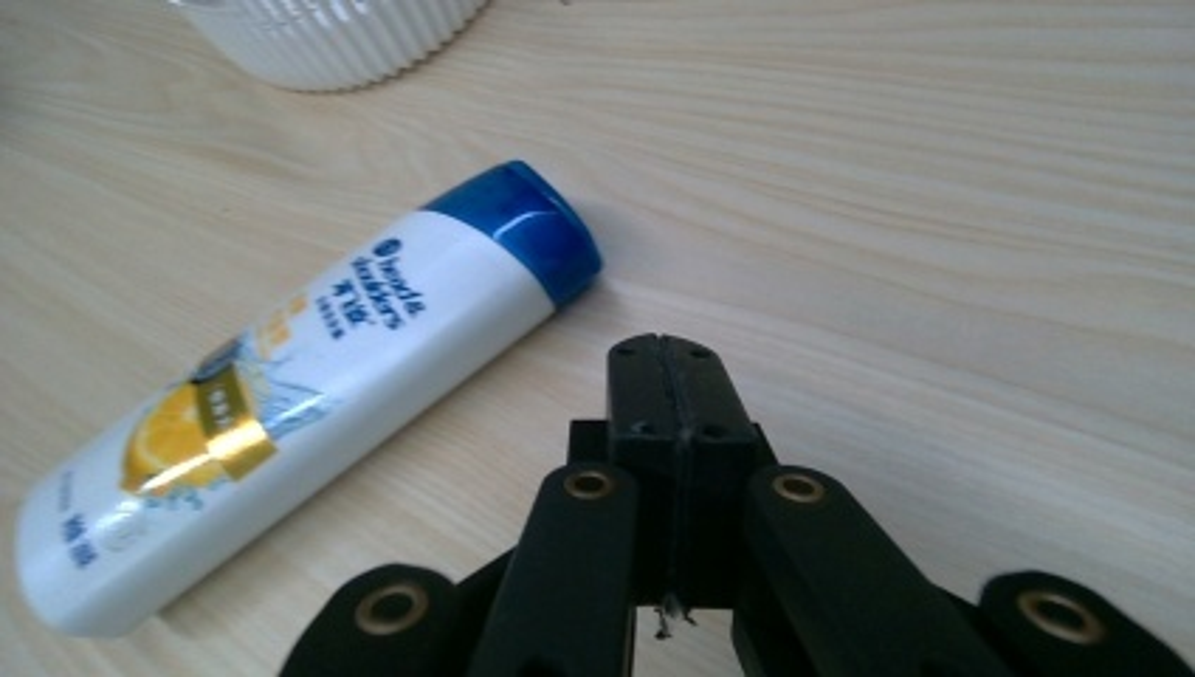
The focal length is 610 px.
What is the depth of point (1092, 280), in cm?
15.6
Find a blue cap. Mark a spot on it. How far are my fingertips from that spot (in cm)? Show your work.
Where the fingertips would meet: pixel (644, 385), depth ~ 11.2 cm
Blue cap: pixel (508, 204), depth ~ 17.0 cm
Ahead = object depth - fingertip depth = 17.0 - 11.2 = 5.8 cm
Right of the fingertips ~ -3.3 cm
Down from the fingertips ~ -4.6 cm
Total distance = sqrt(ahead**2 + right**2 + down**2) = sqrt(5.8**2 + (-3.3)**2 + (-4.6)**2) = 8.1 cm
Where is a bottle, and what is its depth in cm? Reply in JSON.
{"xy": [305, 390], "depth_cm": 15.7}
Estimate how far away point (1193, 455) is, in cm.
13.5
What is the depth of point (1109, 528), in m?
0.132
